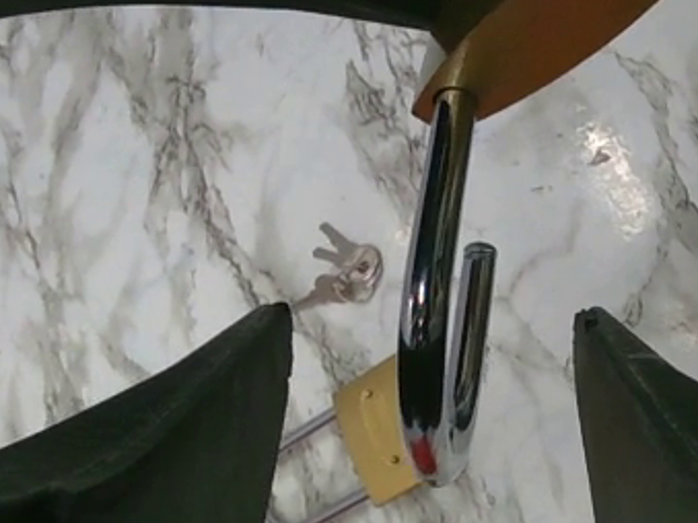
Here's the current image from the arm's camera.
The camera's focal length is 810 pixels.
Question: Need depth of pixel <3, 91> from the camera. (Unit: mm) Format: JSON
Answer: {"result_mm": 616}

Question: Between pixel <659, 336> and pixel <486, 225>, which is nearer the lens? Format: JSON
Answer: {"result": "pixel <659, 336>"}

Question: Which is the closer of the two, pixel <130, 219> or pixel <620, 332>? Format: JSON
Answer: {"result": "pixel <620, 332>"}

Question: Give the depth of pixel <40, 344> relative to the camera. (Unit: mm) Format: JSON
Answer: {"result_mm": 545}

